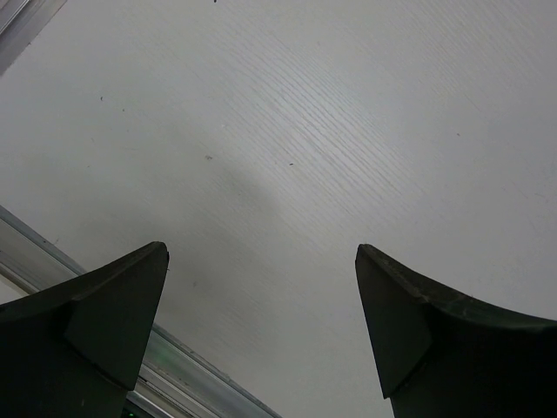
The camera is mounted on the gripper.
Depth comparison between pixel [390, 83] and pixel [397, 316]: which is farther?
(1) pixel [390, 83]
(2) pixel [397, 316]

1

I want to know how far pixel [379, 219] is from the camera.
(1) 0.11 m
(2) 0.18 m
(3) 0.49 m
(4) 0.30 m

4

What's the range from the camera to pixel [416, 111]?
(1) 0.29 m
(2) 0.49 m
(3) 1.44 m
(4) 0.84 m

1

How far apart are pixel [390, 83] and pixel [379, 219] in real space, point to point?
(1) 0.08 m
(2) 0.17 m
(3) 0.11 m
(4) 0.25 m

3

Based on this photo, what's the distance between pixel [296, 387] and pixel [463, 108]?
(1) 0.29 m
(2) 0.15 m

1

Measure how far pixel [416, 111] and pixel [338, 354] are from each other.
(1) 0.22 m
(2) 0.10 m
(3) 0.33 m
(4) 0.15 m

1

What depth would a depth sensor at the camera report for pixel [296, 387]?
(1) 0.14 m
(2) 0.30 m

2

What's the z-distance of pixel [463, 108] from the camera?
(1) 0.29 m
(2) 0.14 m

1

